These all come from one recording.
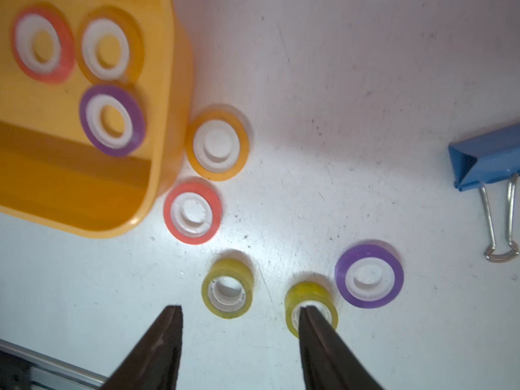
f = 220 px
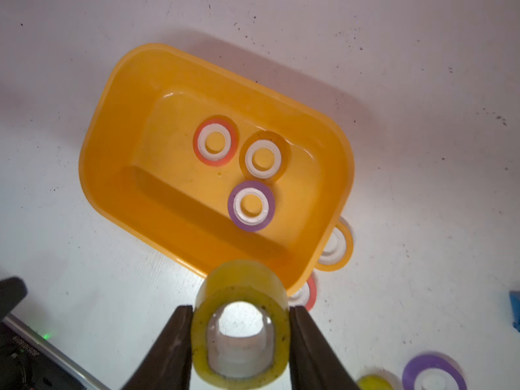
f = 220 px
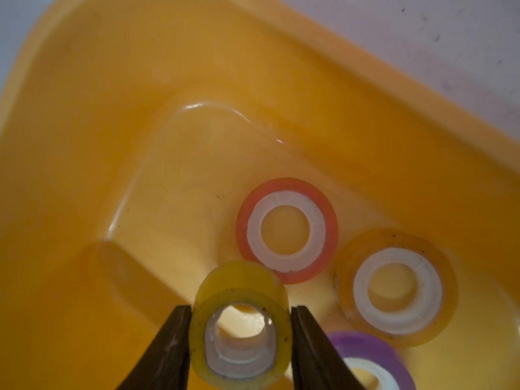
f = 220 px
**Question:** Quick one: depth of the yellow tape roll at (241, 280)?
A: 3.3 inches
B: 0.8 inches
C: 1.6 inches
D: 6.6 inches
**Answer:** A

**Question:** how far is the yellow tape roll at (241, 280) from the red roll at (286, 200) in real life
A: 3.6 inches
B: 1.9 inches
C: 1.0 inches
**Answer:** B

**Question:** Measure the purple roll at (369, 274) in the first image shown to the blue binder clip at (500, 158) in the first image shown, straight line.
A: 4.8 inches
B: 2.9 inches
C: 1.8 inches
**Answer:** A

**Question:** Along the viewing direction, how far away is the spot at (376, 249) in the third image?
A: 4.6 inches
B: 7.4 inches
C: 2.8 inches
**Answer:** A

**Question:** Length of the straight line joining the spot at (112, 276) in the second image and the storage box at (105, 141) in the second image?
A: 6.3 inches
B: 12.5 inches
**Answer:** A

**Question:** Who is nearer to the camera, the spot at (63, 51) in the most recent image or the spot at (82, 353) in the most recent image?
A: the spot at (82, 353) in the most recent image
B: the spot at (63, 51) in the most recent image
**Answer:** B

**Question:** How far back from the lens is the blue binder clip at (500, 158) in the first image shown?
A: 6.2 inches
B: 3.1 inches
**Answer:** A

